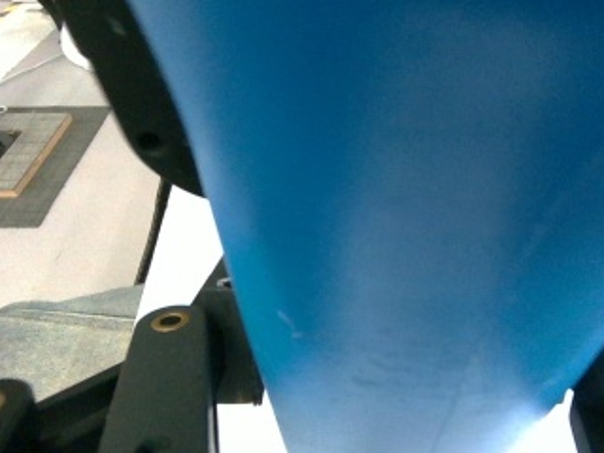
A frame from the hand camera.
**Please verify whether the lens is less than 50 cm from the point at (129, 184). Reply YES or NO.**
NO

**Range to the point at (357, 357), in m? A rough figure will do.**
The depth is 0.06 m.

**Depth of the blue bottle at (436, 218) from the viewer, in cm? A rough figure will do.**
Around 4 cm.

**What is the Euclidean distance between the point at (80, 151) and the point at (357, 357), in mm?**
Best guess: 1508 mm.

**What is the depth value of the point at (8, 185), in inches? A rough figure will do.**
It's 48 in away.

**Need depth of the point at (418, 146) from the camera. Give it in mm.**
34 mm or so.

